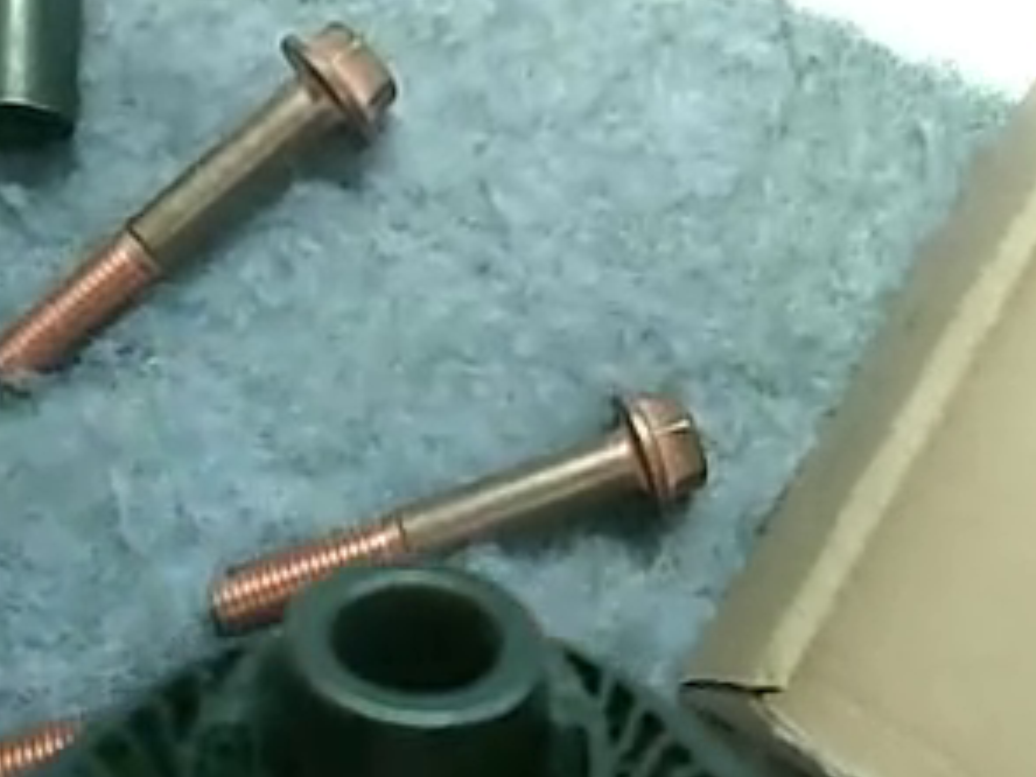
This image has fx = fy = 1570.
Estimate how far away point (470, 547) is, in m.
0.235
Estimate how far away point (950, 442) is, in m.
0.243
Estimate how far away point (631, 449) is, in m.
0.231
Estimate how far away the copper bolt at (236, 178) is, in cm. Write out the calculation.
Real span ≈ 6.9 cm
Opposite edges: (47, 368), (369, 46)
Apparent span = √((369 - 47)² + (368 - 46)²) = 455 px
Distance = focal length × real span / apparent span = 1570 × 6.9 / 455 = 23.8 cm
